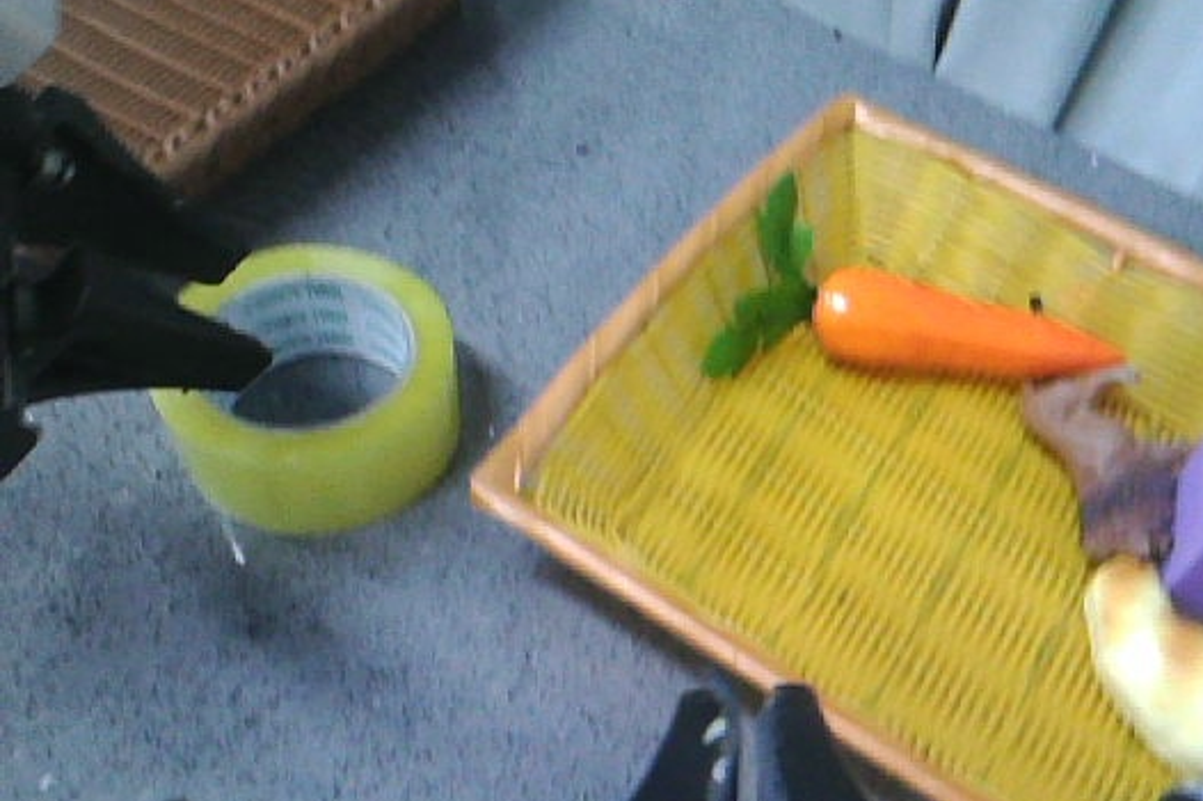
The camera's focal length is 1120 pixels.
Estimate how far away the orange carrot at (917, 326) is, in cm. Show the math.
True size: about 13.4 cm
Endpoints: (814, 306), (1110, 365)
Size in pixels = sqrt((1110 - 814)^2 + (365 - 306)^2) = 302 px
Distance = focal length * true size / size in pixels = 1120 * 13.4 / 302 = 49.7 cm
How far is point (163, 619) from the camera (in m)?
0.410
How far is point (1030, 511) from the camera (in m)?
0.481
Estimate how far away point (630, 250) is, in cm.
54.5
